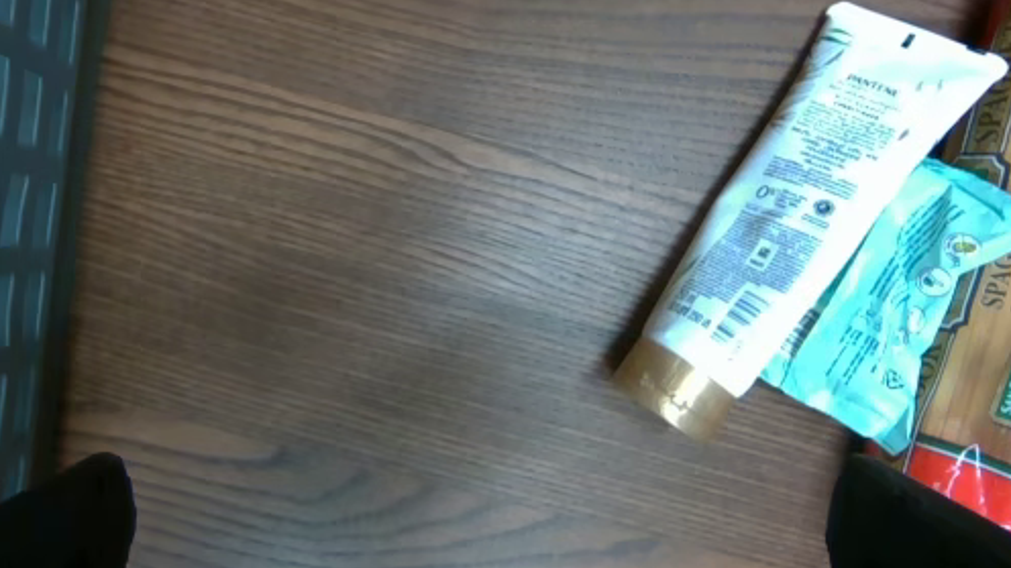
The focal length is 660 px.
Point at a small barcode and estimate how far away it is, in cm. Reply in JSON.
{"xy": [749, 306], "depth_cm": 27.1}
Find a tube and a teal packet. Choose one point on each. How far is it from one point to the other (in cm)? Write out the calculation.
Tube: pixel (889, 84), depth ~ 28.7 cm
Teal packet: pixel (952, 222), depth ~ 27.8 cm
Offset in the image plane ~ 6.5 cm
Depth offset = 28.7 - 27.8 = 0.9 cm
Straight-line distance = sqrt(offset in the image plane**2 + depth offset**2) = sqrt(6.5**2 + 0.9**2) = 6.6 cm
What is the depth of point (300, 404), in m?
0.31
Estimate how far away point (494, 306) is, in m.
0.31
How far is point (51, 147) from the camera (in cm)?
26.1
